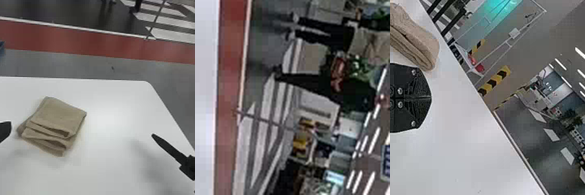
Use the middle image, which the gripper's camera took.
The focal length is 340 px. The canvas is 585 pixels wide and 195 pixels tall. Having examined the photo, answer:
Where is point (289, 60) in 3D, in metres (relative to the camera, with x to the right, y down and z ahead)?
(-0.082, -0.678, 6.175)

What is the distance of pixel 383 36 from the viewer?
5.148m

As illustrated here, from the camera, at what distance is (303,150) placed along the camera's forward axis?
30.678ft

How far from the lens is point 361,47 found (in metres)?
5.188

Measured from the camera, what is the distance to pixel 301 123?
29.182 feet

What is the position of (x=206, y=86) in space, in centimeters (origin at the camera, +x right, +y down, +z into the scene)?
(-13.9, -1.7, 53.2)

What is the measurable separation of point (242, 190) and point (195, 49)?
520.0 cm

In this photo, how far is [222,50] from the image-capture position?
298.6cm

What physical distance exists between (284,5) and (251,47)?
126.9cm

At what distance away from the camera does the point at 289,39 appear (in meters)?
5.735

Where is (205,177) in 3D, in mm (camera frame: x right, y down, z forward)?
(-174, 159, 660)

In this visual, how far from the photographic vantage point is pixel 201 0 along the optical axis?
432 mm

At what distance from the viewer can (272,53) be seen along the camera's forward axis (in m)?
4.791

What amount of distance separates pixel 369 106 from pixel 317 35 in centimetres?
133.0

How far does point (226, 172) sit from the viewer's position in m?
4.242
